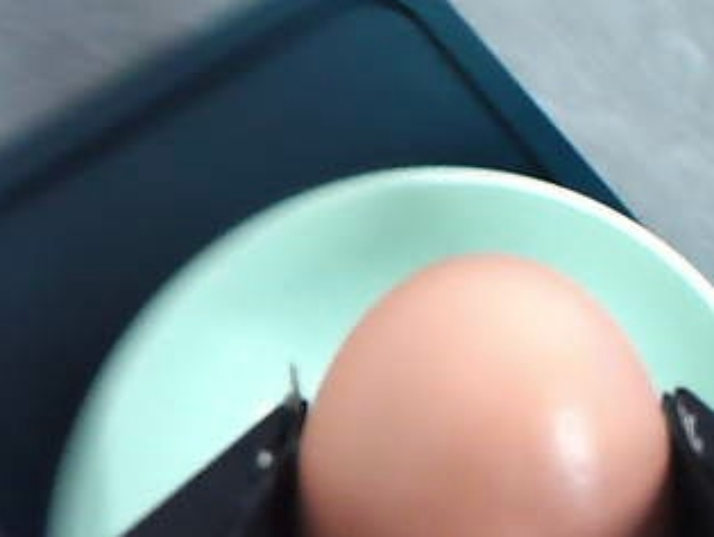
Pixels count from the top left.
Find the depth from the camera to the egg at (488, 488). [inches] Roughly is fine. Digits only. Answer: 4
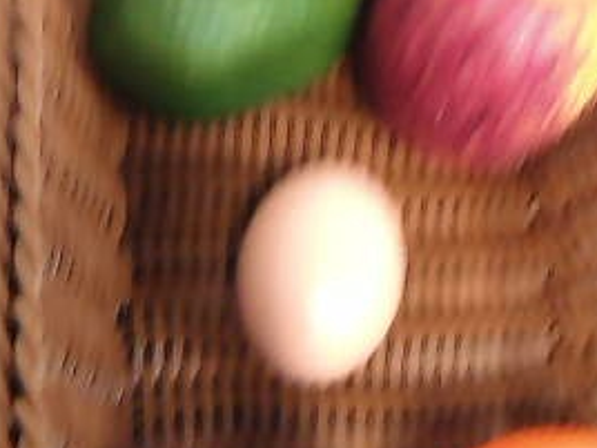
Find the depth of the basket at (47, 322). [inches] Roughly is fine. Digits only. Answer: 8
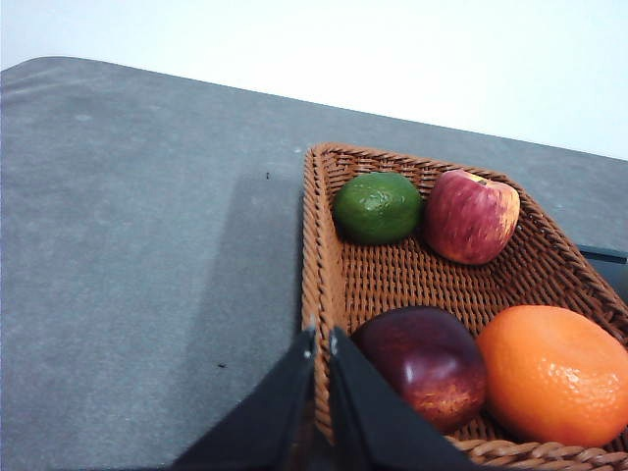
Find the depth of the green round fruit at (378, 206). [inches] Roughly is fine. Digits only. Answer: 13
